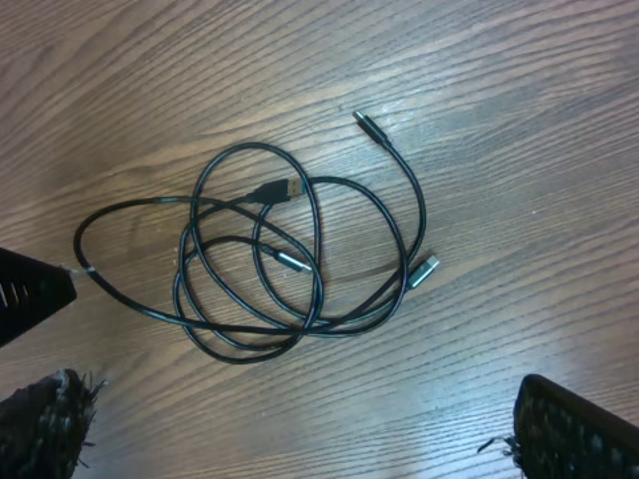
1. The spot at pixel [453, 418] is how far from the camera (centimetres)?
35.1
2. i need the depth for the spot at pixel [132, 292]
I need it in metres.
0.382
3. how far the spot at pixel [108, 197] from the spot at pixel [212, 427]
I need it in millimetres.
226
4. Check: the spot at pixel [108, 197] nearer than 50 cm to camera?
yes
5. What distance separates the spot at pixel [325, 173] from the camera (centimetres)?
34.1
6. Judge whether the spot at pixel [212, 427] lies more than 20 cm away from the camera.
yes
